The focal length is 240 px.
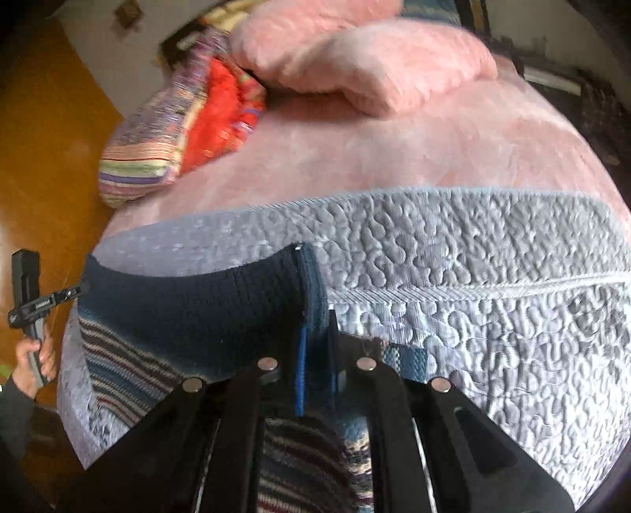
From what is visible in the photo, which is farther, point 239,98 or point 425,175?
point 239,98

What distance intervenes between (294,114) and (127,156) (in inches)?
18.80

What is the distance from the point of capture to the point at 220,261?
36.1 centimetres

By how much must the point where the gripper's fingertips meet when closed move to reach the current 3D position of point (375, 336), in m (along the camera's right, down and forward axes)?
(0.055, 0.037, 0.104)

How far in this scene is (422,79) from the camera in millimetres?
344

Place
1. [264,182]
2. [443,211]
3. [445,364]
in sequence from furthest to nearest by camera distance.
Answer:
[264,182], [443,211], [445,364]

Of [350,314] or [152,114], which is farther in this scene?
[152,114]

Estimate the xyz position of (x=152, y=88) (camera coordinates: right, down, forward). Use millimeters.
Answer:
(-524, -545, 464)

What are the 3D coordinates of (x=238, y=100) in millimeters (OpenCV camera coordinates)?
(-225, -452, 530)

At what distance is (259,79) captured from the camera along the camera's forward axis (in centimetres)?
52.8

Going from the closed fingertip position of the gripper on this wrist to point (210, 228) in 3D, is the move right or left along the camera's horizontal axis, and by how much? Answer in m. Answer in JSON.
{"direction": "left", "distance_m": 0.203}

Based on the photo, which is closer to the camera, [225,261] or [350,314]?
[350,314]

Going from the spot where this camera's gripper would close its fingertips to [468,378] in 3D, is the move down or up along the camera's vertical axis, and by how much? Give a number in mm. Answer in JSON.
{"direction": "down", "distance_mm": 76}

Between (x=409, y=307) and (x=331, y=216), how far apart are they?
0.543 feet

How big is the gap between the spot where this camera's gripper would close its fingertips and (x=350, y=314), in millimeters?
133

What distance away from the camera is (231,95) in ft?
1.690

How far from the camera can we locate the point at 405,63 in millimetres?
321

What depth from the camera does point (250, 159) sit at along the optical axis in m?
0.493

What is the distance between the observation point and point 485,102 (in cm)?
36.4

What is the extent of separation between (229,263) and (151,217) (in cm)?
39.4

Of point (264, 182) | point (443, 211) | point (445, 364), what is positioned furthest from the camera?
point (264, 182)

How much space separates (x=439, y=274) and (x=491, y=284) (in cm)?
6.4

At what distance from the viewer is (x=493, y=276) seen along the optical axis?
0.220 m

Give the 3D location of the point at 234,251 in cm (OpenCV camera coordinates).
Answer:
(-13.4, -1.8, 36.3)

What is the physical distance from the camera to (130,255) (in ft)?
1.604

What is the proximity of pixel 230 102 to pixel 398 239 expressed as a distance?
580 mm

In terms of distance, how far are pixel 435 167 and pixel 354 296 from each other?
235 millimetres
